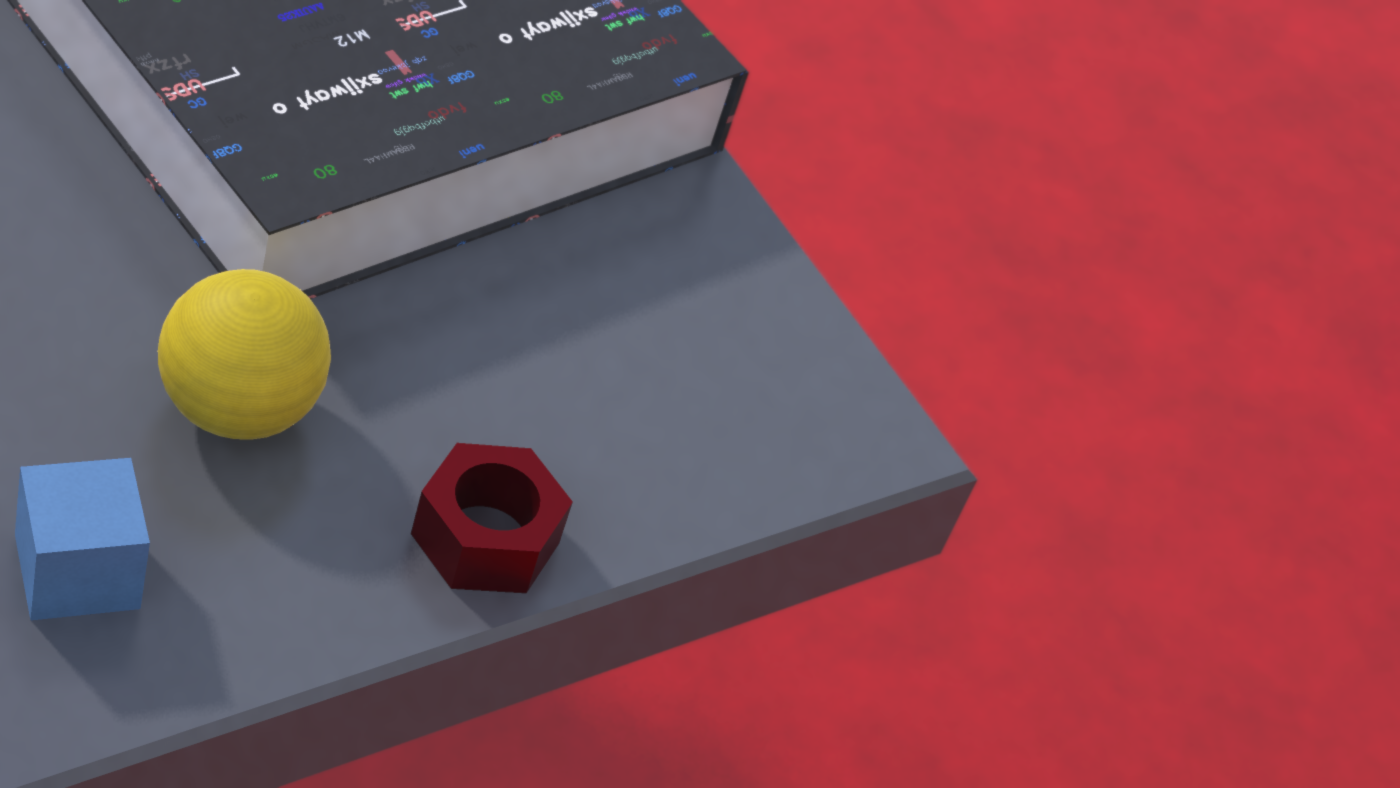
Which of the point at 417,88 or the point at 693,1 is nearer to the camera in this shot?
the point at 417,88

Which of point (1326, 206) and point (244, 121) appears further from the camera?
point (1326, 206)

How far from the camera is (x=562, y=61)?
0.573m

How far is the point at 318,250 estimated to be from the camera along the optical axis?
0.536 meters

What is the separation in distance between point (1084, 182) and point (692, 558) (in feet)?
3.960

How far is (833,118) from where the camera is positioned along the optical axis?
1672 millimetres

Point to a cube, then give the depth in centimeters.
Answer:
[81,538], 46.5 centimeters

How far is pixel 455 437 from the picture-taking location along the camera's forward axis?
528 mm

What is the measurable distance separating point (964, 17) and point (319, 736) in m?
1.349

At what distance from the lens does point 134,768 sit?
1.520 feet

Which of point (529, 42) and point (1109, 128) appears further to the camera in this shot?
point (1109, 128)

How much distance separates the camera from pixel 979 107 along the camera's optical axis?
1716 millimetres

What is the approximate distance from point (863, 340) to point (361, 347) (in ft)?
0.368

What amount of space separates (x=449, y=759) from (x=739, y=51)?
0.595 metres

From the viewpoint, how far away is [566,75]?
57.0 centimetres

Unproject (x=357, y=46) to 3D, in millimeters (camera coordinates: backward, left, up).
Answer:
(-560, 73, 75)

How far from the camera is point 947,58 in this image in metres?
1.742

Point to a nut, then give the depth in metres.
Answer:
(504,491), 0.514 metres

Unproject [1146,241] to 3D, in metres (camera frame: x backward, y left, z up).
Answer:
(-1.666, -0.285, 0.097)
